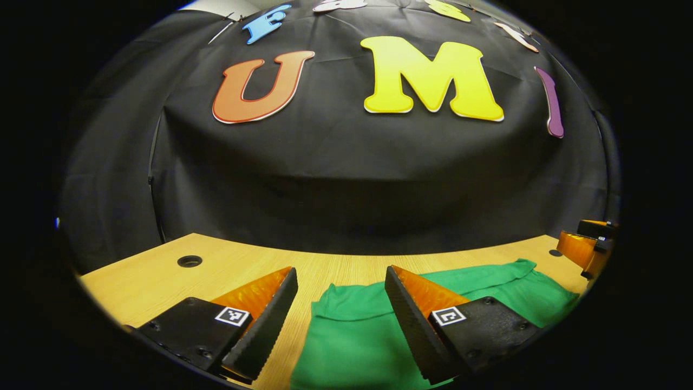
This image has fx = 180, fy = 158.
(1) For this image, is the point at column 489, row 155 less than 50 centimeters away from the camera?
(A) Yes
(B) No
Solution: A
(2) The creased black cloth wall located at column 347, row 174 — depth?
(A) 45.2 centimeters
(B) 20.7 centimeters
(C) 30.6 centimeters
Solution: C
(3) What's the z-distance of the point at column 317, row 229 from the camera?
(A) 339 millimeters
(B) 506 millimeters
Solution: A
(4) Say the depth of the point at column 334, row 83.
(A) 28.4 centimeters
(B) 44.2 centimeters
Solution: A
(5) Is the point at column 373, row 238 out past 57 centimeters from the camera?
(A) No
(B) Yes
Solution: A
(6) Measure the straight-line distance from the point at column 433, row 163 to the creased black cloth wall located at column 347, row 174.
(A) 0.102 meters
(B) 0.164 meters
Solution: B
